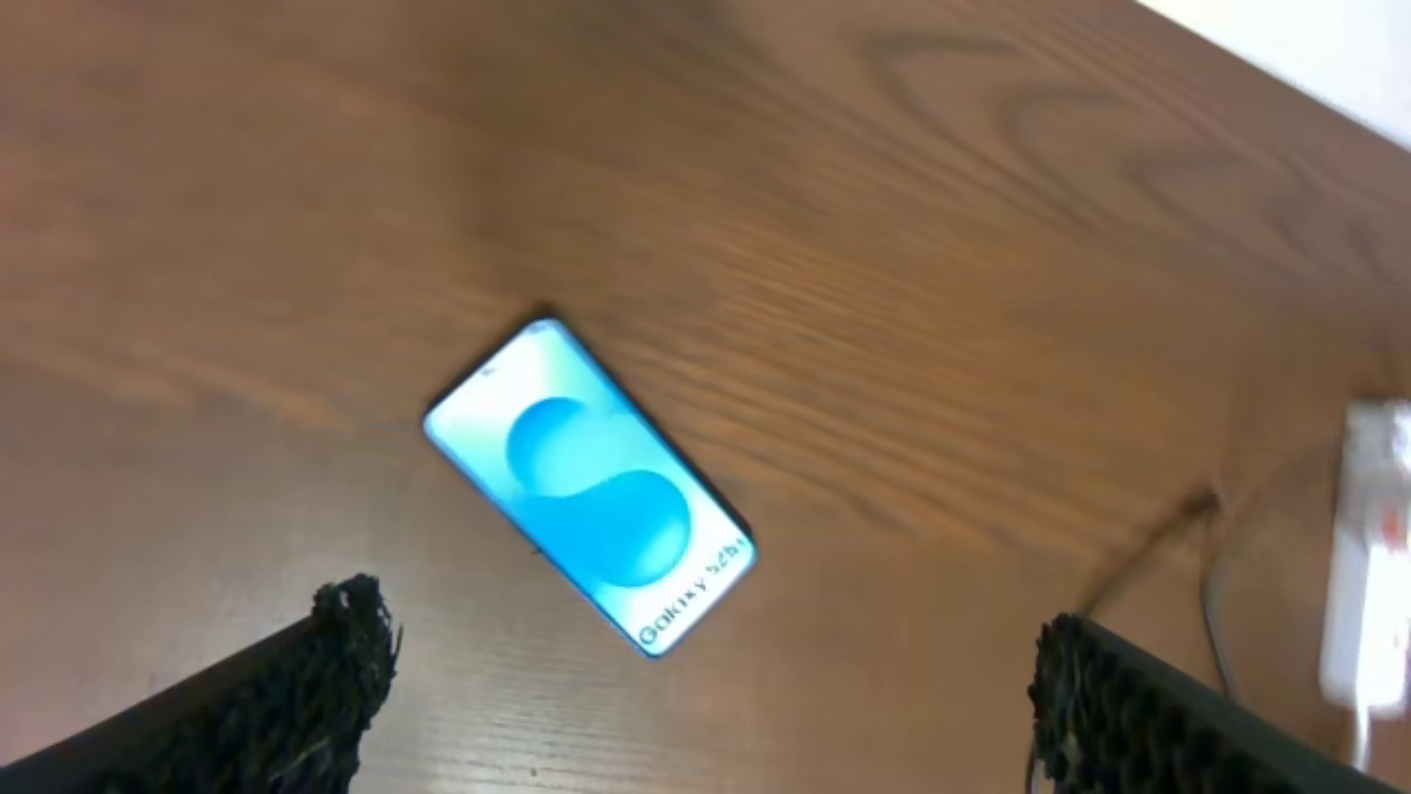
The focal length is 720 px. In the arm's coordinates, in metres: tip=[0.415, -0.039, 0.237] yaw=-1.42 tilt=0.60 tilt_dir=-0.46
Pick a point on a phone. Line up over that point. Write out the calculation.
Phone: pixel (541, 428)
Going straight down, the gripper lands at: (511, 486)
Gap right in the image ≈ 0.012 m
Gap up in the image ≈ 0.025 m
Image right, in the arm's axes = (cos(yaw), sin(yaw)) = (cos(-1.42), sin(-1.42)) = (0.150, -0.989)
Image up, in the arm's axes = (-sin(yaw), cos(yaw)) = (0.989, 0.150)
Move = gap right × image right + gap up × image up = 0.012 × (0.150, -0.989) + 0.025 × (0.989, 0.150) = (0.027, -0.008) m
Target = tip + move = (0.415, -0.039) + (0.027, -0.008) = (0.442, -0.047) m
Distance to move = √(0.027² + (-0.008)²) = 0.028 m
Lined up before moving (within 0.02 m)? 0.028 ≥ 0.02, so no
